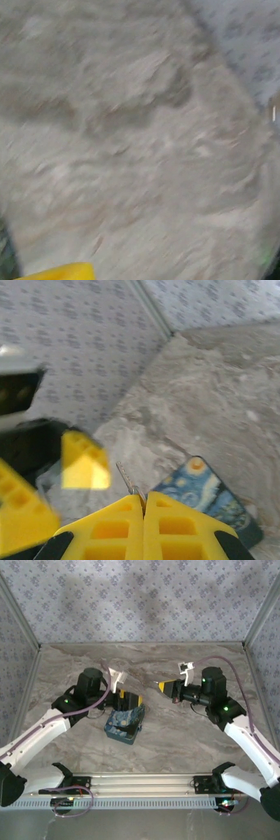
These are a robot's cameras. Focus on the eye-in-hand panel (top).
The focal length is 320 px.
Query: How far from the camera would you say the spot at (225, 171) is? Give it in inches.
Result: 20.5in.
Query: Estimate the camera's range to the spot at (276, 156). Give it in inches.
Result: 24.5in.
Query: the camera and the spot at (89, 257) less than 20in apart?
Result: Yes.
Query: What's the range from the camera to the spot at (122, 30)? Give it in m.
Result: 0.545m.
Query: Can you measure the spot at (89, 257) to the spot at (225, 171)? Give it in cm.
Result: 27.4cm.
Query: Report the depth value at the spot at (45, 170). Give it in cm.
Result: 36.6cm.
